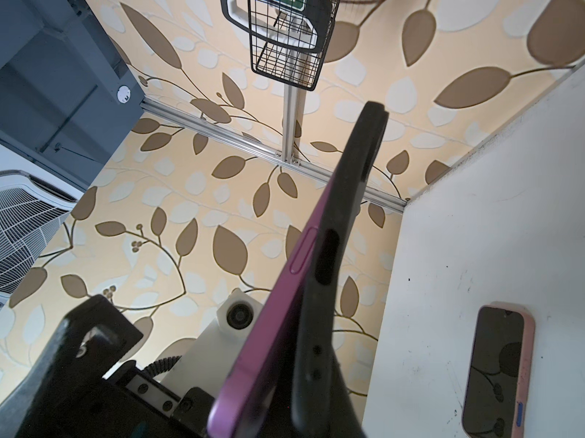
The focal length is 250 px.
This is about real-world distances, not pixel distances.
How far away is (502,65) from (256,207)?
0.664 meters

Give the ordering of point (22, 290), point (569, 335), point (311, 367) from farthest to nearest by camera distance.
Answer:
point (22, 290) → point (569, 335) → point (311, 367)

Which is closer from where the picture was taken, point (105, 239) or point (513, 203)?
point (513, 203)

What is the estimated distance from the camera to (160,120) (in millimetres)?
889

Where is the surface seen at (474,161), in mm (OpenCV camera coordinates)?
(369, -109, 469)

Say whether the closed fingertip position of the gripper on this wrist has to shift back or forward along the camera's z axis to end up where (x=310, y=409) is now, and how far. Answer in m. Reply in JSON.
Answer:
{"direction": "back", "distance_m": 0.038}

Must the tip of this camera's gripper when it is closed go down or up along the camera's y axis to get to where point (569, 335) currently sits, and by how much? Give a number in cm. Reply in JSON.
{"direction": "down", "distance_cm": 5.9}

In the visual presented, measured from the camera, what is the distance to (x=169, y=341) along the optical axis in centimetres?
68.5

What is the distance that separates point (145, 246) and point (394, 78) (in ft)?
2.511

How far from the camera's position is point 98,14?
2.058 ft

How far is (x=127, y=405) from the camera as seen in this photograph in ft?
0.536

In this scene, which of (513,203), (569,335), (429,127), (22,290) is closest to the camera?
(569,335)

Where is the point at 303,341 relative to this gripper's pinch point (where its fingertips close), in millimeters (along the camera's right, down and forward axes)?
(-3, -19, -32)

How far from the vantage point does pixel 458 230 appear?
0.452m

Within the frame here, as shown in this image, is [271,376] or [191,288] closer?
[271,376]

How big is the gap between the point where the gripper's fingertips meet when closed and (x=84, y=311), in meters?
0.097

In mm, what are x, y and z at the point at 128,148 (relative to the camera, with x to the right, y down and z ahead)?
(-535, -219, 847)

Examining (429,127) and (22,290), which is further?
(22,290)

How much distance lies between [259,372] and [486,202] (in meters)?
0.483

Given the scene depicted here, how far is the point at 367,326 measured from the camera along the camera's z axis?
2.366 feet

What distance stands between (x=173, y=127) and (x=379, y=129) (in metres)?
0.951

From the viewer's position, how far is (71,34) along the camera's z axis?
1836mm

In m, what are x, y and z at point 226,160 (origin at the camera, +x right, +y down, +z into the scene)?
(-0.220, -0.190, 0.858)

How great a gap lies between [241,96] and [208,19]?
18.4 cm

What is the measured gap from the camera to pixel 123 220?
0.774m

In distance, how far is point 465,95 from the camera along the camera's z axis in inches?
16.90

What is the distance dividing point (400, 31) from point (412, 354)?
1.794 ft
